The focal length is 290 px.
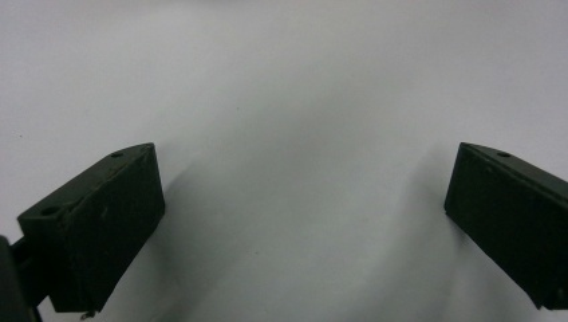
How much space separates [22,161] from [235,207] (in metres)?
0.099

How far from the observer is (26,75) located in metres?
0.146

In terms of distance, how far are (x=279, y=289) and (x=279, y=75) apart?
98mm

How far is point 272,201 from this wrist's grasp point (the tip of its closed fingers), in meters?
0.021

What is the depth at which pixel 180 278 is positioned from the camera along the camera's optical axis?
11.6 cm

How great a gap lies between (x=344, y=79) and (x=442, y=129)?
0.053 m

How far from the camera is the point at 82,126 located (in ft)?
0.445

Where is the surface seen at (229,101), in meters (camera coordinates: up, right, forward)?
(0.029, -0.026, 0.140)

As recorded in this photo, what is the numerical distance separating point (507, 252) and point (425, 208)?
0.062 metres

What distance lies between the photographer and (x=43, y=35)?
15.5cm

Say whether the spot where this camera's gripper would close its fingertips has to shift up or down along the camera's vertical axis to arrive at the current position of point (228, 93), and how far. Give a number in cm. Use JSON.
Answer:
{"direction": "up", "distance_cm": 4.1}

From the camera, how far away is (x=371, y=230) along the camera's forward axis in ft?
0.400

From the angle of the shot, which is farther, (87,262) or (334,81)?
(334,81)

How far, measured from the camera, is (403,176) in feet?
0.427

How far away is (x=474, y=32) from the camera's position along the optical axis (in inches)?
6.16

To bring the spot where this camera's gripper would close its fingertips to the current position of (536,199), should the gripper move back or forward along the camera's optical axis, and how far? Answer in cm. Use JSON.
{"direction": "back", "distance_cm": 5.8}

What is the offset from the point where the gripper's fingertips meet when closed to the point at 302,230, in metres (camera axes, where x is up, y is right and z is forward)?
(-0.021, -0.002, 0.008)

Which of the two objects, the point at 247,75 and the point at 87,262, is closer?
the point at 87,262

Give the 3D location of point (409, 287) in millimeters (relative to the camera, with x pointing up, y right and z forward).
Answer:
(-50, 50, 115)

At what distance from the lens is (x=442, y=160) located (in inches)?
5.23

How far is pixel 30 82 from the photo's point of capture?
0.474 feet

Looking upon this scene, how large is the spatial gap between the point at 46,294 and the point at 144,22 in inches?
5.72

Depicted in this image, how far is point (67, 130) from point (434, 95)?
17.7 cm

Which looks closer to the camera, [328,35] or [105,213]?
[105,213]

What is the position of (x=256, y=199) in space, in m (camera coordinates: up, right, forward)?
(-0.016, -0.012, 0.126)
